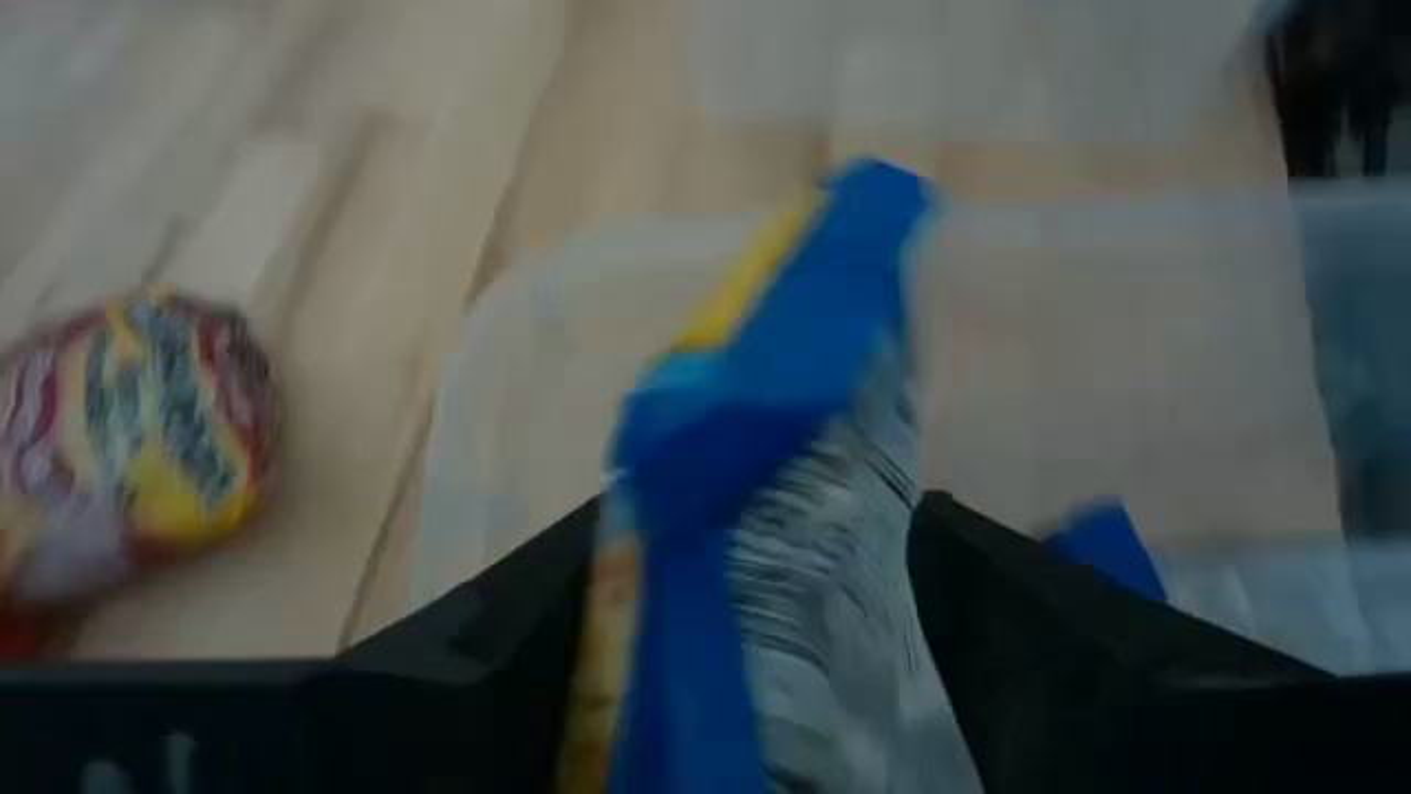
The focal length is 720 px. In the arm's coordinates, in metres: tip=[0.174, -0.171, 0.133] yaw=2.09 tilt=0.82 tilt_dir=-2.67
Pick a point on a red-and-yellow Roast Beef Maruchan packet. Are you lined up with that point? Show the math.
Red-and-yellow Roast Beef Maruchan packet: pixel (139, 406)
Spot straight below the gripper: (776, 527)
Gap right in the picture ≈ -0.190 m
Gap up in the picture ≈ 0.072 m
Picture right, in the arm's axes = (cos(yaw), sin(yaw)) = (cos(2.09), sin(2.09)) = (-0.496, 0.868)
Picture up, in the arm's axes = (-sin(yaw), cos(yaw)) = (-0.868, -0.496)
Move = gap right × picture right + gap up × picture up = -0.190 × (-0.496, 0.868) + 0.072 × (-0.868, -0.496) = (0.032, -0.201) m
Goal = tip + move = (0.174, -0.171) + (0.032, -0.201) = (0.206, -0.372) m
Distance to move = √(0.032² + (-0.201)²) = 0.204 m
Lined up (within 0.02 m)? 0.204 ≥ 0.02, so no
